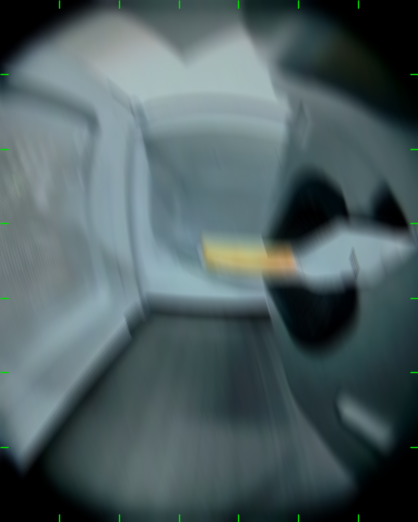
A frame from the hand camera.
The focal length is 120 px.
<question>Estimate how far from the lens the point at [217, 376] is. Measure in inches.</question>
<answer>3.3 inches</answer>
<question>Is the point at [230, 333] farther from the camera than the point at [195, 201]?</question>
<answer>no</answer>
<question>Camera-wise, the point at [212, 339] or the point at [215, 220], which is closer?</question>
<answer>the point at [212, 339]</answer>
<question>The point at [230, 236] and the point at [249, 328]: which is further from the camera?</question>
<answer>the point at [230, 236]</answer>
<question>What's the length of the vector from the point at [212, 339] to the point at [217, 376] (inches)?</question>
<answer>1.6 inches</answer>
